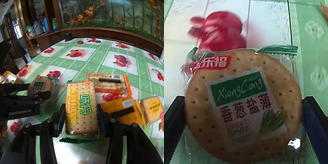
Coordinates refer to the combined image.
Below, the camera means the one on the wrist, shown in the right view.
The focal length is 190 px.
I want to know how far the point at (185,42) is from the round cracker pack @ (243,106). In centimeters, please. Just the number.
10.4
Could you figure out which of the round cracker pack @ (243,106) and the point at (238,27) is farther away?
point at (238,27)
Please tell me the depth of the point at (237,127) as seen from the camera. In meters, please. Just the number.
0.105
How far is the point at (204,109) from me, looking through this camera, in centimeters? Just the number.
10.6
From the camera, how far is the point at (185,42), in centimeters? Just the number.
17.7
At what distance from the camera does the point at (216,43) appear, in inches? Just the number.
7.0
